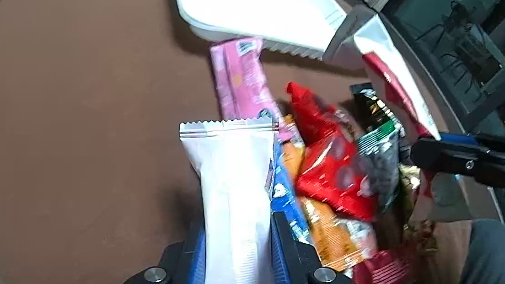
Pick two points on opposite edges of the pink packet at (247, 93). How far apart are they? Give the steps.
Real size ≈ 4.4 cm
Opposite edges: (220, 103), (267, 87)
Size in the image = √((267 − 220)² + (103 − 87)²) = 50 px
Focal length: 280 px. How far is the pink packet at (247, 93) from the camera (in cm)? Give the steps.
Depth = focal length × real size ÷ size in the image = 280 × 4.4 ÷ 50 = 24.6 cm
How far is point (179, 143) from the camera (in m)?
0.212
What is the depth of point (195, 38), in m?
0.287
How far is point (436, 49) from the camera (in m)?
2.221
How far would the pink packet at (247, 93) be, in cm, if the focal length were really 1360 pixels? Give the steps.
Depth = focal length × real size ÷ size in the image = 1360 × 4.4 ÷ 50 = 119.7 cm
